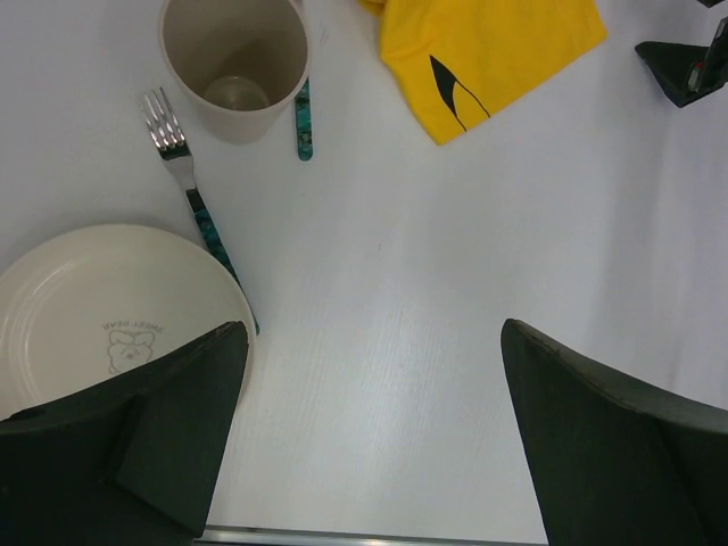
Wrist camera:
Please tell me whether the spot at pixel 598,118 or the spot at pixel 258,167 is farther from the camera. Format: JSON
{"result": "spot at pixel 598,118"}
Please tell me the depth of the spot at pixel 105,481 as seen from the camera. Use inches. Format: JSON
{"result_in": 2.9}
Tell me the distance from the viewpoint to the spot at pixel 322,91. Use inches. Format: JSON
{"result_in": 15.8}
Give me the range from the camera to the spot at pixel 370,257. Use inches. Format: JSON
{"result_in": 16.4}
